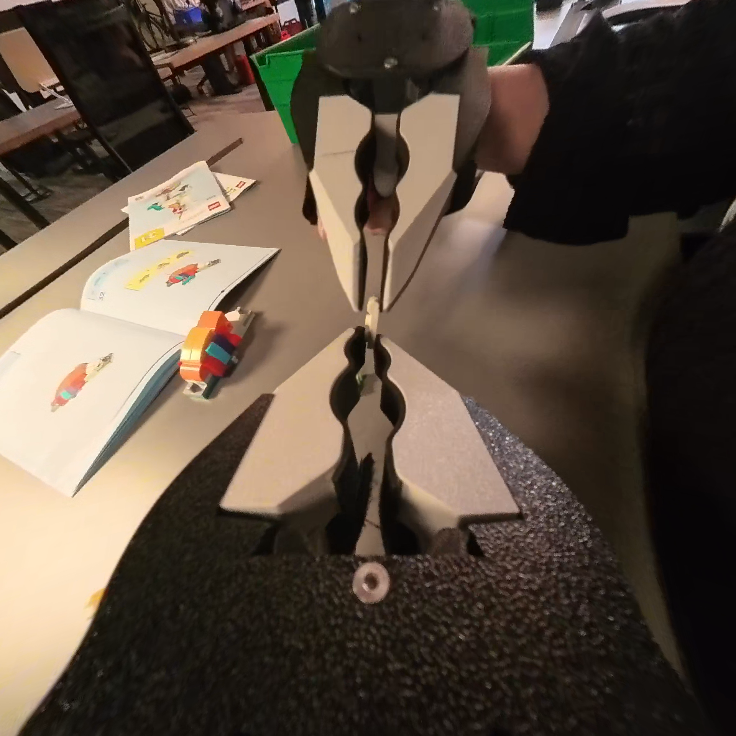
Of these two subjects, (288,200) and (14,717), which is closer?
(14,717)

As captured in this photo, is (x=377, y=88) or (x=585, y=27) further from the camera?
(x=585, y=27)

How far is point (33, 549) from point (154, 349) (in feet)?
0.439

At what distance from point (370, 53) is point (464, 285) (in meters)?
0.141

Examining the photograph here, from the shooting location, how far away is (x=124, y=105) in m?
1.530

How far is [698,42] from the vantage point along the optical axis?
0.587 ft

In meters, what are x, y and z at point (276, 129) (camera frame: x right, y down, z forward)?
(-0.159, -0.415, 0.537)

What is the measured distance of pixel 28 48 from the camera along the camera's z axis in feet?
5.214

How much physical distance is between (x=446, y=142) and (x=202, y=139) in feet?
2.156

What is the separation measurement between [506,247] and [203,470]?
26.1 centimetres

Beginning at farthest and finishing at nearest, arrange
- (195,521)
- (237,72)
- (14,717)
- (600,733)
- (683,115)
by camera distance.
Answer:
(237,72), (683,115), (14,717), (195,521), (600,733)

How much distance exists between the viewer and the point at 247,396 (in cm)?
20.9

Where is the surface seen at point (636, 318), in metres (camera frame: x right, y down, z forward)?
(0.164, -0.030, 0.189)

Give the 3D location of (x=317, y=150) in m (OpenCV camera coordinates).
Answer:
(-0.022, -0.095, 0.136)

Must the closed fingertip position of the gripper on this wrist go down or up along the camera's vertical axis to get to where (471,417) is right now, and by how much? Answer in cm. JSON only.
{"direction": "down", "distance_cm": 2.9}

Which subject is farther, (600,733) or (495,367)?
(495,367)

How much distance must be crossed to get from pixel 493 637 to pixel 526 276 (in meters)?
0.232

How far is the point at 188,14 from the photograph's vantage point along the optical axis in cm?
300.6

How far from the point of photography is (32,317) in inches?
12.61

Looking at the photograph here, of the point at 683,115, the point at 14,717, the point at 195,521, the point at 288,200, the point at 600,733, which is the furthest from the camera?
the point at 288,200

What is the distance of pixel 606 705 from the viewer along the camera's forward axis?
39mm

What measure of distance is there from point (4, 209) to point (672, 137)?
16.324 feet

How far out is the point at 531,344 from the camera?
0.629ft

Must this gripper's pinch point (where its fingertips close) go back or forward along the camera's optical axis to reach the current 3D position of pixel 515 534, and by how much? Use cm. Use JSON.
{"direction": "back", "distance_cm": 9.2}

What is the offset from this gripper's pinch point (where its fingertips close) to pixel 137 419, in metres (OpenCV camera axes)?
(-0.160, 0.051, 0.062)

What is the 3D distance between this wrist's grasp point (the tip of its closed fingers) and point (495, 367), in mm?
86

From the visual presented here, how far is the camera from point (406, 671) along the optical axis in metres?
0.041
